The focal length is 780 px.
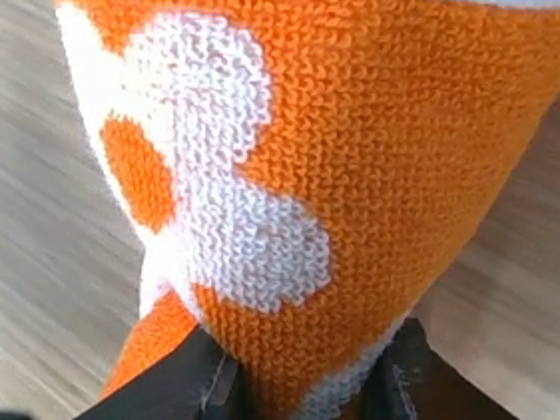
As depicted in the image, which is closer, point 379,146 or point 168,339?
point 379,146

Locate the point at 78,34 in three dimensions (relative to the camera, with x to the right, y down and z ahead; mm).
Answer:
(-23, -20, 92)

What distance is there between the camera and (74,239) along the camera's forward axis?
24.3 cm

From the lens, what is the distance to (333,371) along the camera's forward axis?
102 millimetres

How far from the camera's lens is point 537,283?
5.47 inches

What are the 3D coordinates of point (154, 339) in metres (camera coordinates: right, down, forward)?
(-0.017, 0.018, 0.110)

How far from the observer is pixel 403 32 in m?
0.079

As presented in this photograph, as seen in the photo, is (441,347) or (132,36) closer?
(132,36)

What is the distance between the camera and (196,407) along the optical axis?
0.088 metres

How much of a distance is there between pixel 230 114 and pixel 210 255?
0.062 ft

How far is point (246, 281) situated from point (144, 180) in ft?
0.057

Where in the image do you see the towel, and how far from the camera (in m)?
(317,120), 0.083 m

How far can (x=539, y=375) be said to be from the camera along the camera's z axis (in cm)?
14.5

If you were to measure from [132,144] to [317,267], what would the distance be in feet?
0.086

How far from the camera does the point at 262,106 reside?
0.085 m

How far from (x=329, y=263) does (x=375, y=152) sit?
0.015m

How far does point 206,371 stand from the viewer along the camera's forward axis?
0.099m
